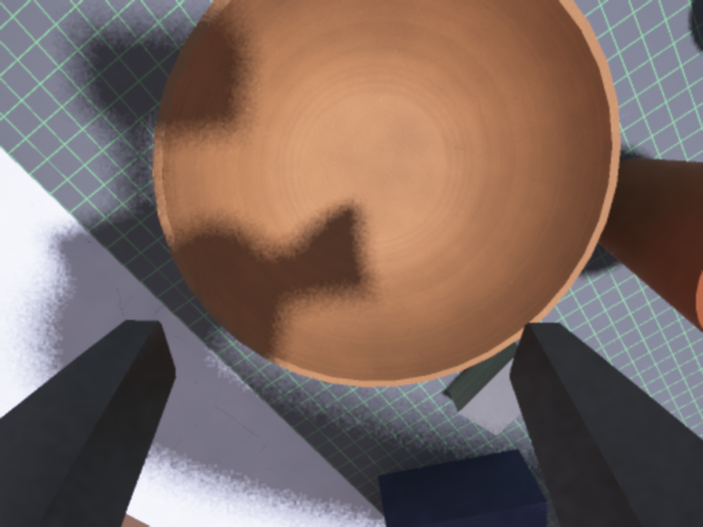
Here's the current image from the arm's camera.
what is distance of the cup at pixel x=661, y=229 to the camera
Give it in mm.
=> It's about 164 mm away.
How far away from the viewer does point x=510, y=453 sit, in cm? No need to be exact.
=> Close to 28 cm.
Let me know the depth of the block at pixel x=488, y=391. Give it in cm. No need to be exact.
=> 24 cm.
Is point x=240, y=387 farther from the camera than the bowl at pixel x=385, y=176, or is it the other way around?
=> Point x=240, y=387, I'd say.
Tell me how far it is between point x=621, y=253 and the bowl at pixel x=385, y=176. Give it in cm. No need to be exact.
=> They're about 11 cm apart.
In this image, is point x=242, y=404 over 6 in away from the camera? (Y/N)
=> Y.
